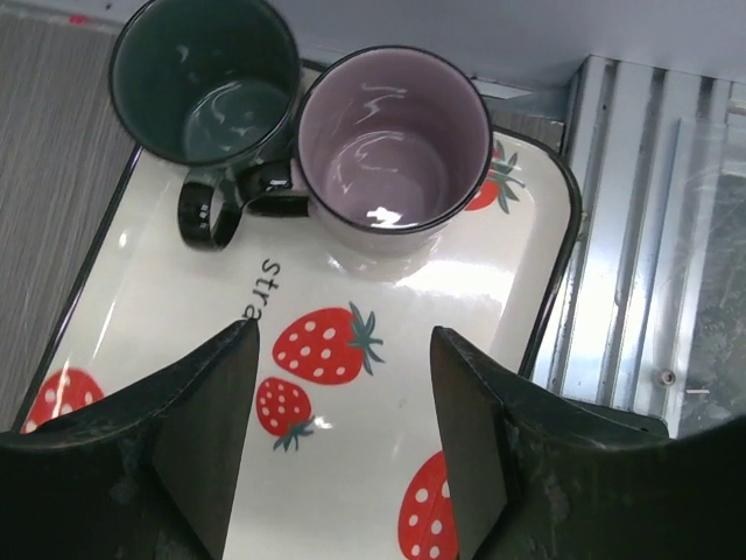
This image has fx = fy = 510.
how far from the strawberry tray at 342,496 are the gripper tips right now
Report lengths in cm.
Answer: 17.9 centimeters
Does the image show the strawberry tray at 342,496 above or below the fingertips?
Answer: below
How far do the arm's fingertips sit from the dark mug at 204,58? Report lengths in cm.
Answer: 20.6 centimeters
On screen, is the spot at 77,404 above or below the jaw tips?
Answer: below
